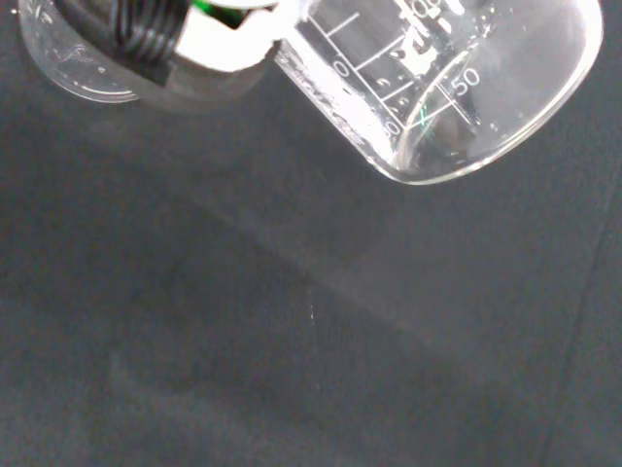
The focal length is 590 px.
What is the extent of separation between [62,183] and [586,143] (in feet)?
1.010

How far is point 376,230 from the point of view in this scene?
297mm

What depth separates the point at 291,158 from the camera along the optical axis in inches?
11.13

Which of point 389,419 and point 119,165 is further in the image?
point 389,419

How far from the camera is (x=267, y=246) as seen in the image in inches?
10.63

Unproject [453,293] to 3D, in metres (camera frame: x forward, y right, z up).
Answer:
(0.312, 0.073, -0.031)

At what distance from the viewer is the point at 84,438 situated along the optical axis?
0.224 meters

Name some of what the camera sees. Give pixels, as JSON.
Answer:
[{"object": "held beaker", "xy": [437, 87]}]

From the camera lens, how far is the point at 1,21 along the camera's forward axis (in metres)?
0.235

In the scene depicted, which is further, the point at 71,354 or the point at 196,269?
the point at 196,269

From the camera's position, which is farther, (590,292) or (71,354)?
(590,292)

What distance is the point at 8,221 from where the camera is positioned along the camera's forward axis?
8.85 inches

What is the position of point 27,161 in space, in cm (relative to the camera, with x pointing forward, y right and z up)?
(23.1, -11.0, 2.8)

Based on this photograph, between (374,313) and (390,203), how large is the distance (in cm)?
5.7

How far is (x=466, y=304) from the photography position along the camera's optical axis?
12.40 inches

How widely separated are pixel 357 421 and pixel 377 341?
1.50 inches

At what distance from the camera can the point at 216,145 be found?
26.7cm

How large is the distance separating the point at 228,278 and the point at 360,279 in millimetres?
66
